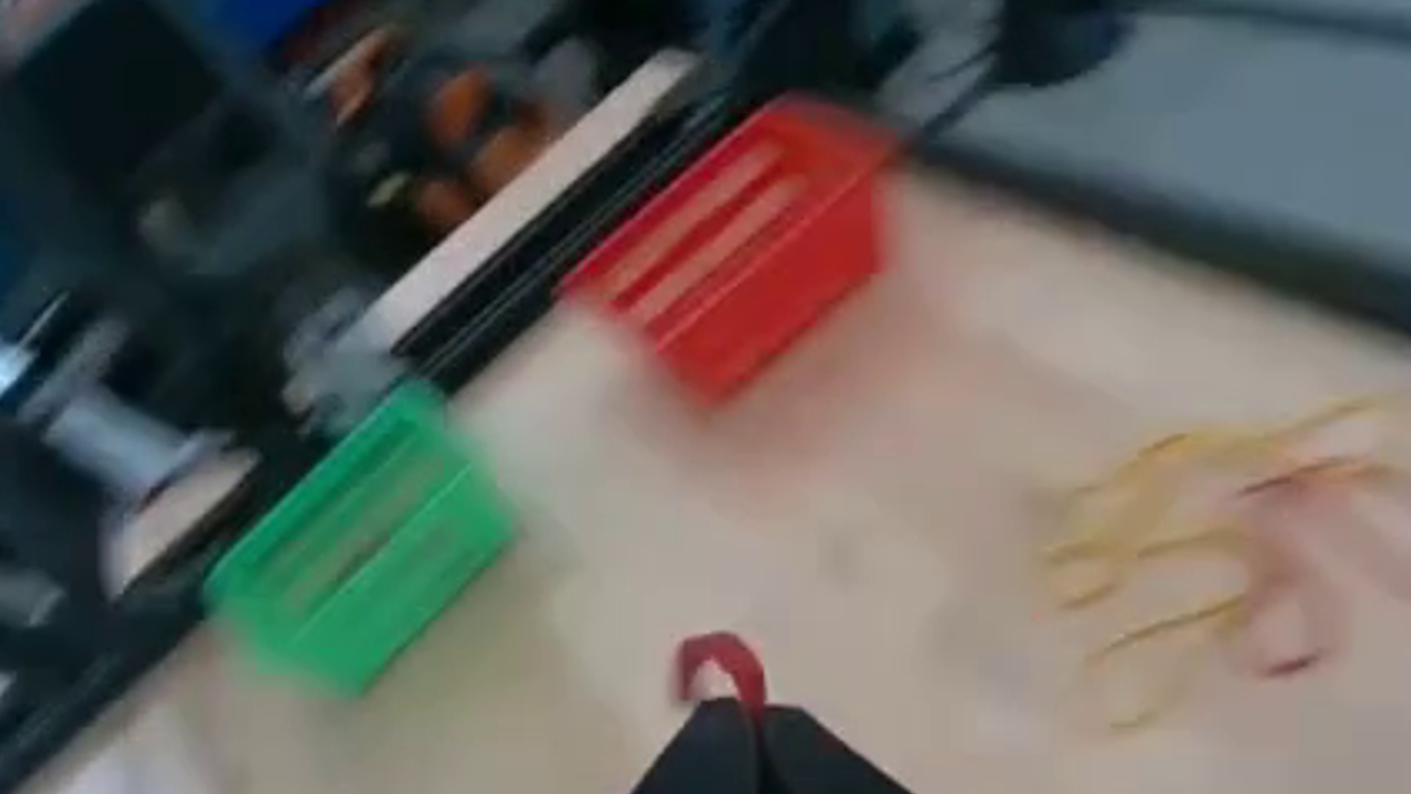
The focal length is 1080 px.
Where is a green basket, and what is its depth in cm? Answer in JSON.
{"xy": [328, 618], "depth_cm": 51.8}
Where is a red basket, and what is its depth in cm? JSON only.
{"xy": [795, 155], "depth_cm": 58.6}
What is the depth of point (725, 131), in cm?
69.0
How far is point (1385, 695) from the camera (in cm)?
31.3
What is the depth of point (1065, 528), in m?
0.402
